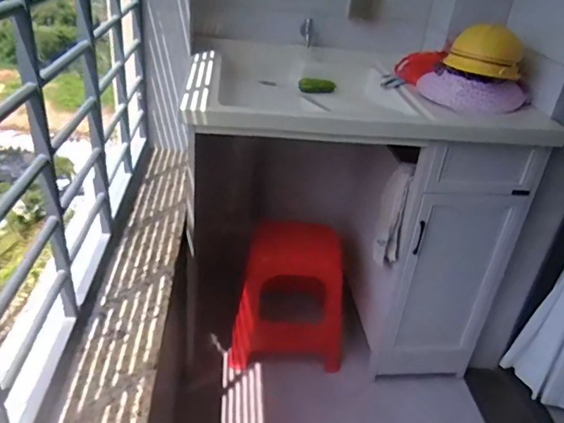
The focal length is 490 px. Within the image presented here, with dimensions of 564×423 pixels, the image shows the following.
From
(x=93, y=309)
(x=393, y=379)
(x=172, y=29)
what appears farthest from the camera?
(x=393, y=379)

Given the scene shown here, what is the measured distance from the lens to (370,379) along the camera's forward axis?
167.9 centimetres

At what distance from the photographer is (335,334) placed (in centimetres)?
167.8

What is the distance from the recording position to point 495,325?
168.7 cm

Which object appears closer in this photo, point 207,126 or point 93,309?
point 93,309

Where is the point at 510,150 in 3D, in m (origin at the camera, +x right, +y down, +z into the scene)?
(0.588, -0.158, 1.257)

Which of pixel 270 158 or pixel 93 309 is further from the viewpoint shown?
pixel 270 158

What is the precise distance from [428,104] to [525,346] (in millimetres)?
924

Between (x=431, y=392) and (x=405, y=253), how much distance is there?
0.523m

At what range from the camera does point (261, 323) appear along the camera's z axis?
164.7 centimetres

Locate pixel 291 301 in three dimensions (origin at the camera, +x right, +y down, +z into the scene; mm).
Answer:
(33, 303, 1643)

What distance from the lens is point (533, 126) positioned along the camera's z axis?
123.8cm

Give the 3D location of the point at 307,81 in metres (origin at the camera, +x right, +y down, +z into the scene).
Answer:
(0.085, -0.423, 1.592)

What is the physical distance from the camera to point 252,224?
6.506ft

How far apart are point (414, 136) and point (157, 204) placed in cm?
74.0

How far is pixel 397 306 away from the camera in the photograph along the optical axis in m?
1.582

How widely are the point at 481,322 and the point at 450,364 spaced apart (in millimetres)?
183

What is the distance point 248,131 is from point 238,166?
0.663 metres

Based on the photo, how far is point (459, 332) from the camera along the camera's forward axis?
1596mm

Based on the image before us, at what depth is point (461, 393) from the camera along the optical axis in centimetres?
163.0

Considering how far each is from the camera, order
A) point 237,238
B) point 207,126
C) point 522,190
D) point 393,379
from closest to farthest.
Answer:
point 207,126 → point 522,190 → point 393,379 → point 237,238

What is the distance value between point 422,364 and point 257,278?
63.9cm

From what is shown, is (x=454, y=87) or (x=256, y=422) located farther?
(x=256, y=422)
